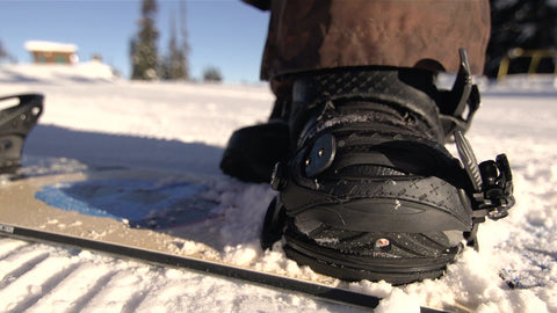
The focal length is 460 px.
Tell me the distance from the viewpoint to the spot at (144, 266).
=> Estimated at 38.3 cm.
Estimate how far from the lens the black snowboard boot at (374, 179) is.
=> It's about 33.8 cm away.
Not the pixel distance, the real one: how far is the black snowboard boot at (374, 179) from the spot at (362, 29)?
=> Estimated: 15.3 cm.
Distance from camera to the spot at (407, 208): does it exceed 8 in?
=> Yes
